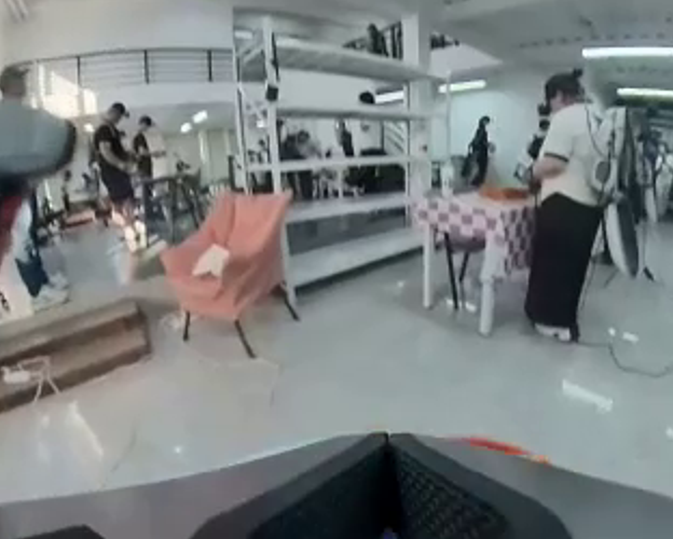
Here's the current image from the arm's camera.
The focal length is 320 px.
In the comparison between the point at x=318, y=324 and the point at x=475, y=281, the closer to the camera is the point at x=318, y=324.
The depth of the point at x=671, y=281 is 1.97 m.
Of the two, the point at x=160, y=311 and the point at x=620, y=324, the one nearest the camera is the point at x=620, y=324.
Behind the point at x=605, y=169, at a greater camera distance, sits the point at x=447, y=283, by 1.23 m.
